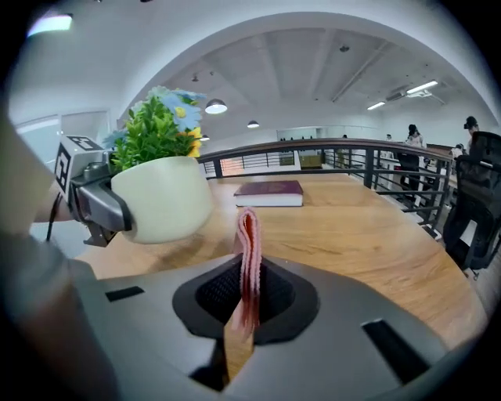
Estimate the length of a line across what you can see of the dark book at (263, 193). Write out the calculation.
Actual span: about 21.7 cm
Edge pixels: (234, 193), (302, 193)
Span in the image = 302 - 234 = 68 px
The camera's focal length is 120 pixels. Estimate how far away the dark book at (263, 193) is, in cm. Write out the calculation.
Distance from the camera = focal length * actual span / span in the image = 120 * 21.7 / 68 = 38.3 cm
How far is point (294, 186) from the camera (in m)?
0.400
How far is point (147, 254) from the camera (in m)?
0.213
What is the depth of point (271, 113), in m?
4.769
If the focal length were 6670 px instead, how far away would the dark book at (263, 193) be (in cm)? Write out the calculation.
Distance from the camera = focal length * actual span / span in the image = 6670 * 21.7 / 68 = 2128.5 cm
